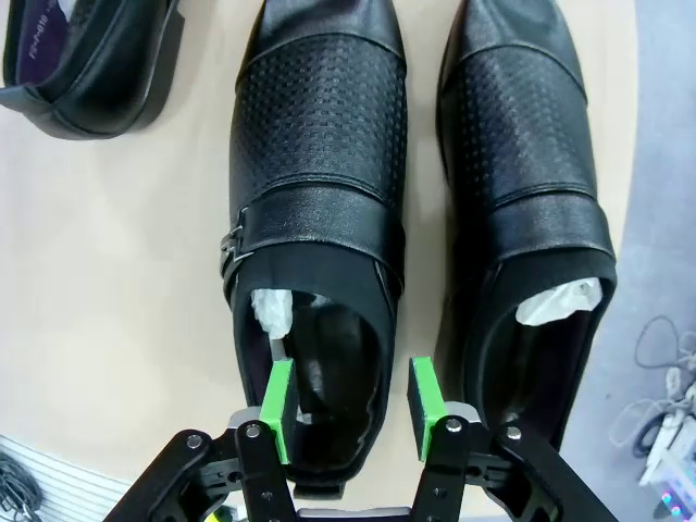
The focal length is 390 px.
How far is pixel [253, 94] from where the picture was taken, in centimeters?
15.7 cm
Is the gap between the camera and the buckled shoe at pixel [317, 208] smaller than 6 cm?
Nope
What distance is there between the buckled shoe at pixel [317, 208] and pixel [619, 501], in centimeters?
245.8 cm
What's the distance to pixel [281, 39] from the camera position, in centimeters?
15.6 cm
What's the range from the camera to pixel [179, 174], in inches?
8.5 in
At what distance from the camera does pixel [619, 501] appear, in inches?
60.6 in
